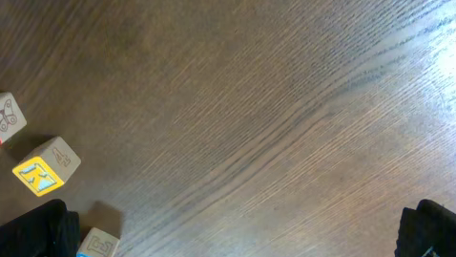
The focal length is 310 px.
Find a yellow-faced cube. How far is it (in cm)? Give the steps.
Location: (48, 167)
Edges: (33, 151), (63, 184)
Span in pixels = sqrt((63 - 33)^2 + (184 - 151)^2) = 45 px
Physical span ≈ 3.3 cm
Depth = focal length * physical span / span in pixels = 310 * 3.3 / 45 = 22.7 cm
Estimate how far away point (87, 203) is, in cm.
28.9
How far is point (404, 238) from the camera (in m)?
0.092
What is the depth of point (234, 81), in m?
0.229
